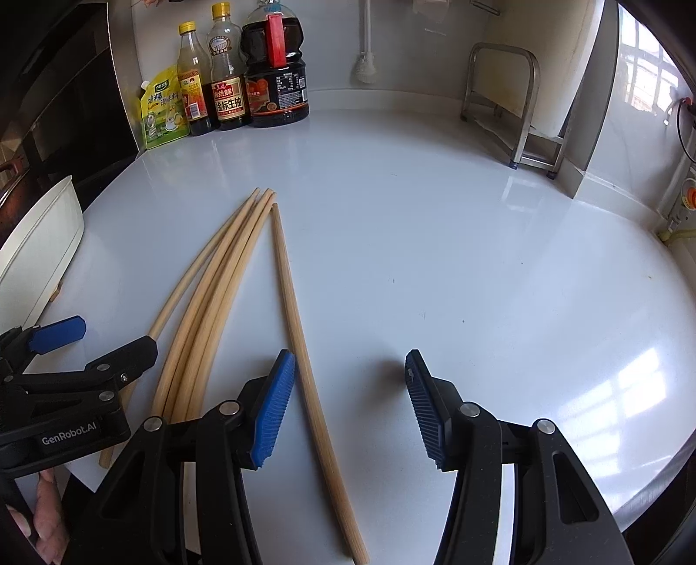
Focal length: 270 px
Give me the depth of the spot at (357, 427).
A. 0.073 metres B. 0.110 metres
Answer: B. 0.110 metres
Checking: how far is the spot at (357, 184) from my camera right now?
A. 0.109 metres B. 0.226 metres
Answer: B. 0.226 metres
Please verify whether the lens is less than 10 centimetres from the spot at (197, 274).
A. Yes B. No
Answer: B. No
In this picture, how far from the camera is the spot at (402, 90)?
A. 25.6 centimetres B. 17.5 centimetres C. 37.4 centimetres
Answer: C. 37.4 centimetres
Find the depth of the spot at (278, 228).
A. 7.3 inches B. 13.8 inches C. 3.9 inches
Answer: A. 7.3 inches
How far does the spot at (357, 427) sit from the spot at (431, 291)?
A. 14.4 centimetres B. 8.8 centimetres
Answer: B. 8.8 centimetres
